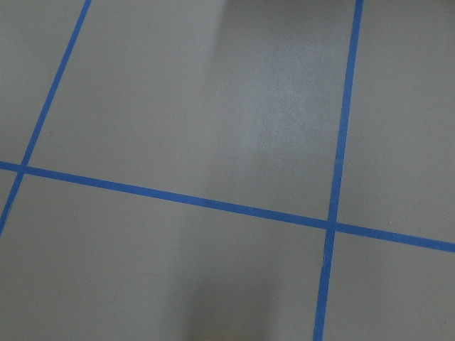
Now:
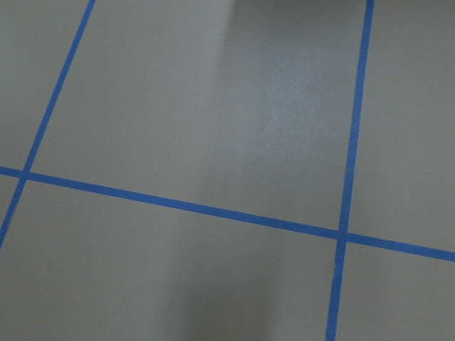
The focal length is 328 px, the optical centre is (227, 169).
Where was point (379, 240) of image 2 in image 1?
[368, 229]
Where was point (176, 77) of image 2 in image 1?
[170, 73]
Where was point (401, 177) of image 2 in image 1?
[389, 169]
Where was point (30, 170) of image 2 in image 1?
[28, 165]
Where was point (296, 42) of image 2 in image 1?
[286, 38]
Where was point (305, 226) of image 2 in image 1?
[295, 217]
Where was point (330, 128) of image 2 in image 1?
[320, 121]
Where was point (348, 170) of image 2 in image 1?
[337, 161]
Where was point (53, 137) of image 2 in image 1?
[50, 132]
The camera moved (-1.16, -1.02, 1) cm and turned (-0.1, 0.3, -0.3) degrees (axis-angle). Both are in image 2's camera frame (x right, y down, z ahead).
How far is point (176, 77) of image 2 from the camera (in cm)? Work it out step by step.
Same point in image 1: (170, 73)
Lens distortion: small
With the camera's turn undone = (170, 73) rotated by (0.1, -0.3, 0.3) degrees = (169, 72)
Disparity in x = 169 - 176 = -7 px, too small to triangulate
Depth ≈ 44.3 cm
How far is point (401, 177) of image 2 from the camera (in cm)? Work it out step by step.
Same point in image 1: (389, 169)
Lens distortion: small
With the camera's turn undone = (389, 169) rotated by (0.1, -0.3, 0.3) degrees = (387, 169)
Disparity in x = 387 - 401 = -14 px
Pixels from centre = 387 - 227 = 160 px
Depth = (focal length * move right - pixels from centre * move ahead) / disparity = (328 * (-1.16) - 160 * 1) / (-14) = (-380.48 - 160) / (-14) = -540.48 / (-14) = 38.6 cm
